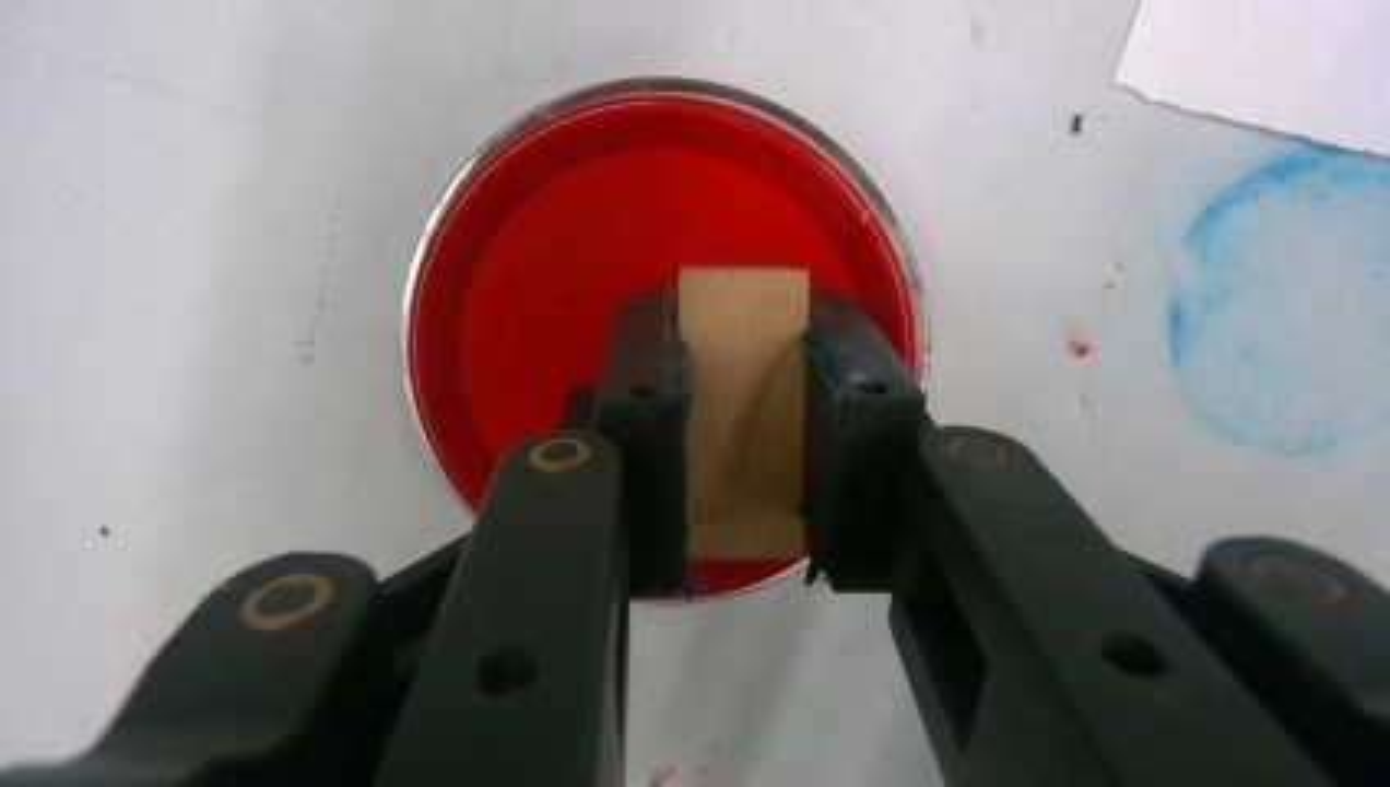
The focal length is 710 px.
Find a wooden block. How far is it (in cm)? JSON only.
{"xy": [745, 303], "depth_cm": 8.9}
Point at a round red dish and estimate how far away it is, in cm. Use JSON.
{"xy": [657, 175], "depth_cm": 10.2}
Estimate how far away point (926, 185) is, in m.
0.11
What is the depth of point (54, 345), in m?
0.13
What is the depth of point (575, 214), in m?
0.10
